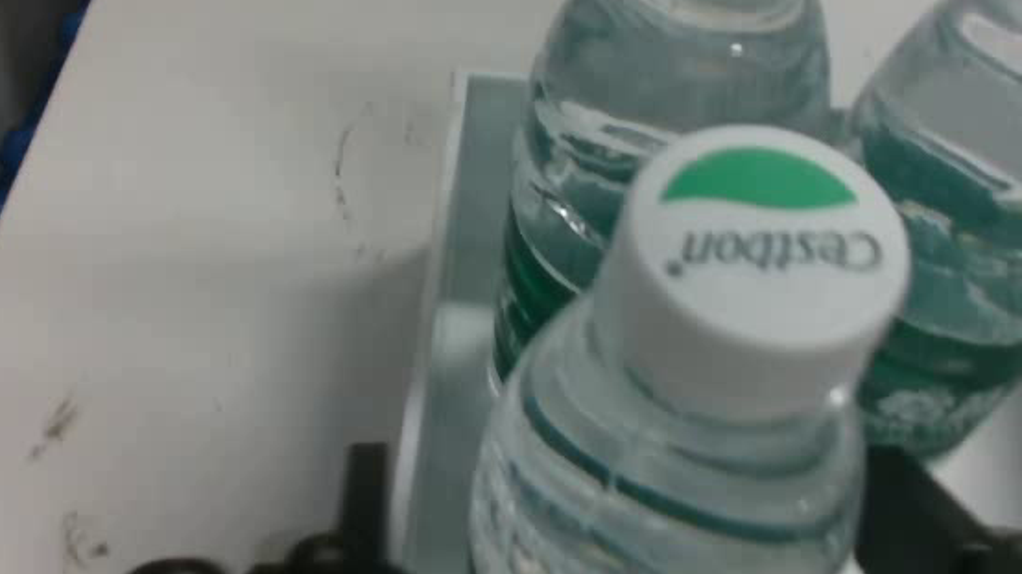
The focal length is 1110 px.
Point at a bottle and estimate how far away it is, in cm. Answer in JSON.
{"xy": [692, 28], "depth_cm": 19.0}
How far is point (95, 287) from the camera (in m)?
0.349
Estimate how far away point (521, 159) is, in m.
0.237
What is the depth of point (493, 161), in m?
0.313
